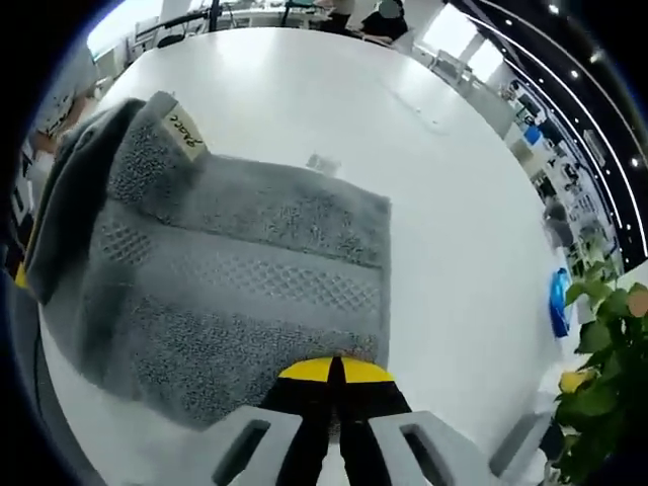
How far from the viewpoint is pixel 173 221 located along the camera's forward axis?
99 mm

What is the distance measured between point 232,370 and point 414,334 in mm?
125

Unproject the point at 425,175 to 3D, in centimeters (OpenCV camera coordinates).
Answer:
(10.9, -9.4, 22.0)

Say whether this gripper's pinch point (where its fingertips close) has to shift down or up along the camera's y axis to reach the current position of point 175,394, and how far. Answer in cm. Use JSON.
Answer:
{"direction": "down", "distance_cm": 2.1}

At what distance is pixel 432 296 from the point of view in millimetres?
161

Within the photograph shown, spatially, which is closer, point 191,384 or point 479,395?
point 191,384

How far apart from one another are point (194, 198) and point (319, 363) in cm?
11.5

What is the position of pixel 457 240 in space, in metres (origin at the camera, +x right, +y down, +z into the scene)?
(0.131, -0.017, 0.196)

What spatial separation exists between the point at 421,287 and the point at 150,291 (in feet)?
0.619

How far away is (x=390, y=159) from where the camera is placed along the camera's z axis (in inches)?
8.24

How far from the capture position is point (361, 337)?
0.112 meters

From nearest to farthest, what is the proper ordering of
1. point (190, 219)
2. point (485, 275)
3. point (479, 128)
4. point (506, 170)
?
point (190, 219) → point (485, 275) → point (506, 170) → point (479, 128)

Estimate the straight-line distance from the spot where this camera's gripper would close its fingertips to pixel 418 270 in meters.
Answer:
0.083

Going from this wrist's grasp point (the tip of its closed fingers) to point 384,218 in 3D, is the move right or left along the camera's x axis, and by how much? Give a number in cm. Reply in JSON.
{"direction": "right", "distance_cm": 2.5}

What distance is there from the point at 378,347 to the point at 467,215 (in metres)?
0.204

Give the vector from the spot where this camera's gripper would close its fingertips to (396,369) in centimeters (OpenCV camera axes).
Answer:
(3.4, 2.4, 0.3)

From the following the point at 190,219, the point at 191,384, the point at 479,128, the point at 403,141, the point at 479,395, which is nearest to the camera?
the point at 191,384

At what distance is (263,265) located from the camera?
108 millimetres

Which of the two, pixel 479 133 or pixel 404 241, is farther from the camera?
pixel 479 133

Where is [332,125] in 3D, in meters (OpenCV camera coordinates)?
(0.001, -0.145, 0.204)

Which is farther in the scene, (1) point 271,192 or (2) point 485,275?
(2) point 485,275

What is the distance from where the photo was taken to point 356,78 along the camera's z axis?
0.965ft

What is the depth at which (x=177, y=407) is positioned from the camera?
0.074 metres

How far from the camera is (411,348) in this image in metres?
0.139

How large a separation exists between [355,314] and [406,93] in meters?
0.461

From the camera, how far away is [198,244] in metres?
0.101

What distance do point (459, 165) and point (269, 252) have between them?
0.312m
